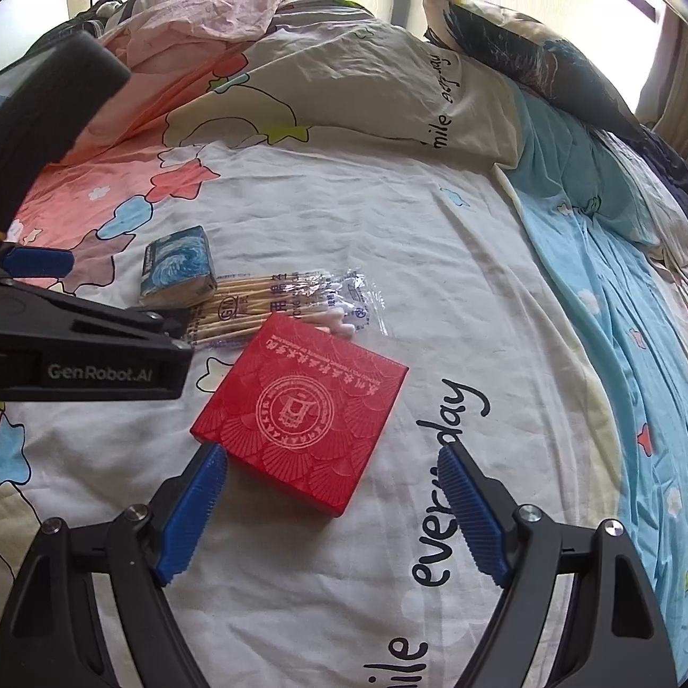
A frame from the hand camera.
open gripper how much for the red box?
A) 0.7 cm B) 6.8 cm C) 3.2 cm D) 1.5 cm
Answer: B
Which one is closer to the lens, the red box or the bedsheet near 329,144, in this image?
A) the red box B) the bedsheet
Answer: A
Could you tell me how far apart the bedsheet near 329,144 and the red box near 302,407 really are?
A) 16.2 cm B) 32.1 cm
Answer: B
